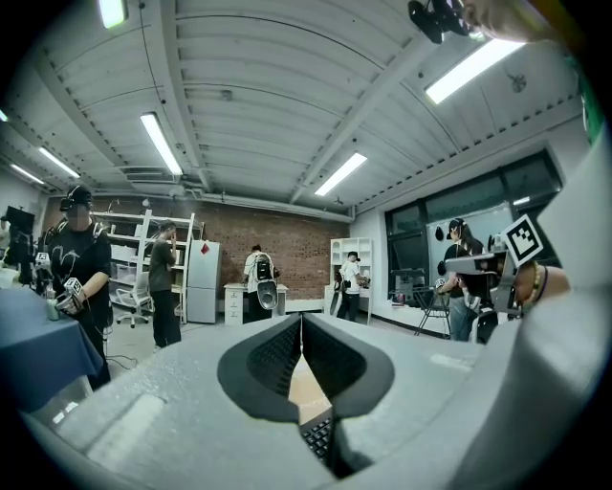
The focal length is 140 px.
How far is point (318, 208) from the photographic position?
13.490ft

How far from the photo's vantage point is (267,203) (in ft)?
9.977

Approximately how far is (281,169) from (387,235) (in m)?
2.834

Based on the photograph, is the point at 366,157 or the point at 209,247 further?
the point at 209,247

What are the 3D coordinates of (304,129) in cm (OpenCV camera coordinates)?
(2.5, -146.8, 160.2)

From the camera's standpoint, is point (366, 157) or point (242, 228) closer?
point (366, 157)

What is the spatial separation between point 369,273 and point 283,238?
220.2 centimetres

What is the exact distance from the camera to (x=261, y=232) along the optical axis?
3.327m

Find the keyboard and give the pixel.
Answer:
[317, 437]

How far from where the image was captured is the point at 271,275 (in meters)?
2.244

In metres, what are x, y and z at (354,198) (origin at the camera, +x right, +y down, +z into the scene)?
(1.299, -1.094, 3.426)

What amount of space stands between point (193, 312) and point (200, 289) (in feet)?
1.480

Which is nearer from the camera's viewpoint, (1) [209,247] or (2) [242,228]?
(1) [209,247]

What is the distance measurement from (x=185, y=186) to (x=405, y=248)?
500.2cm

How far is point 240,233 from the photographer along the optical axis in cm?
314.4

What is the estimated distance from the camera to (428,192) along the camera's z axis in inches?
89.48

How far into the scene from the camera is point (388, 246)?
3162 mm

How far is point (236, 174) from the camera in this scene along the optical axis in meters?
2.567
